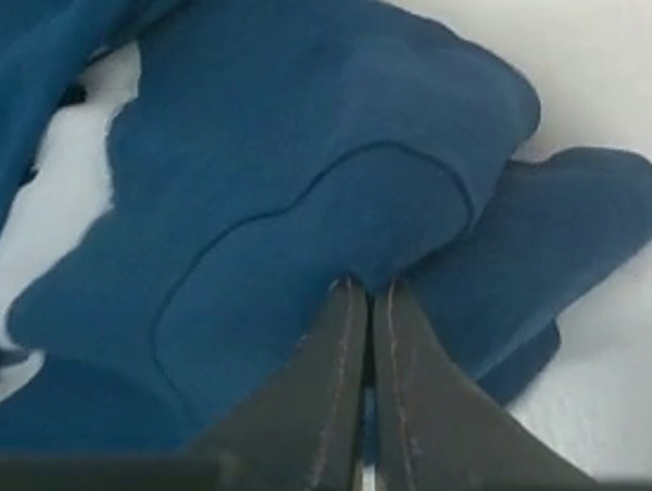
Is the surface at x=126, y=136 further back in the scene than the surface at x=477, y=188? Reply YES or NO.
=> YES
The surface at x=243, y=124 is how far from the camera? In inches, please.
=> 14.5 in.
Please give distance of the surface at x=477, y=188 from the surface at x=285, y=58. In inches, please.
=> Just about 6.0 in.
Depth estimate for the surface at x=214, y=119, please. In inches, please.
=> Estimated at 14.9 in.
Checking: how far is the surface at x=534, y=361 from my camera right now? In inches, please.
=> 12.4 in.
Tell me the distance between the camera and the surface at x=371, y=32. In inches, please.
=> Depth: 14.3 in.
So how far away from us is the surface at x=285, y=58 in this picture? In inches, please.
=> Close to 14.7 in.
